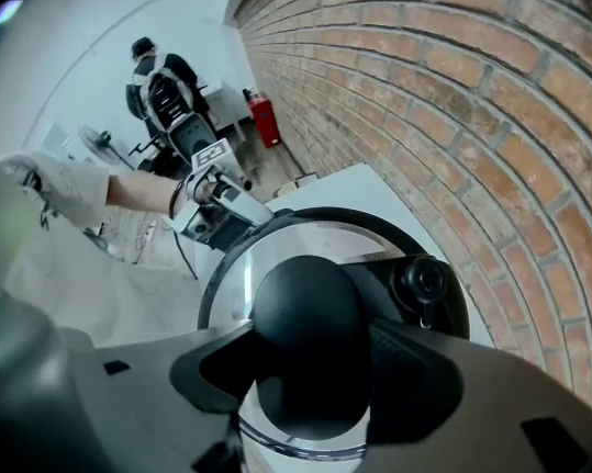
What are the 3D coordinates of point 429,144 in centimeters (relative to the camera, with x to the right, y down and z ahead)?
(24.9, -17.9, 23.5)

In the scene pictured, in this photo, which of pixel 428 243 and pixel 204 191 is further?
pixel 428 243

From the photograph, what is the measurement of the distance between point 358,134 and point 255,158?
1.60 m

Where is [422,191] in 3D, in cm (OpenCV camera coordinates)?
(28.2, -10.4, 30.9)

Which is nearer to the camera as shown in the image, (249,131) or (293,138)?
(293,138)

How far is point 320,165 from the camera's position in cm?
93.2

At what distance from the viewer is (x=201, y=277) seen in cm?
43.5

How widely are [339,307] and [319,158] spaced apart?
954 mm

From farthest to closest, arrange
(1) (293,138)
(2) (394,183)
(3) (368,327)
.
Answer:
(1) (293,138)
(2) (394,183)
(3) (368,327)

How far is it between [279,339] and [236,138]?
2588 millimetres

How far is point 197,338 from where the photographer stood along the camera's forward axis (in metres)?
0.07

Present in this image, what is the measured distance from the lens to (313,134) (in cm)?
80.1

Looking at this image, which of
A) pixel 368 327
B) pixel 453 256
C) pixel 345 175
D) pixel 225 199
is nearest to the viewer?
pixel 368 327

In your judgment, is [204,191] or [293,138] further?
[293,138]

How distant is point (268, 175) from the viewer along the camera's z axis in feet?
5.29

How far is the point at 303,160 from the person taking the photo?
1246 mm

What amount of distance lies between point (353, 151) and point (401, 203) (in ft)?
0.85

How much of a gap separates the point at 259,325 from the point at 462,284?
0.45 meters

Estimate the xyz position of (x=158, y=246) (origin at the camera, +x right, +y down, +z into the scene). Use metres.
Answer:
(-1.547, 0.102, 1.615)

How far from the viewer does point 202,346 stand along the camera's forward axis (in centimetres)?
6.4

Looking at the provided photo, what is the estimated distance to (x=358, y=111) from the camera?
1.267 ft

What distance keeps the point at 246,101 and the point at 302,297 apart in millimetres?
2057

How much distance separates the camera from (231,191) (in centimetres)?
20.1
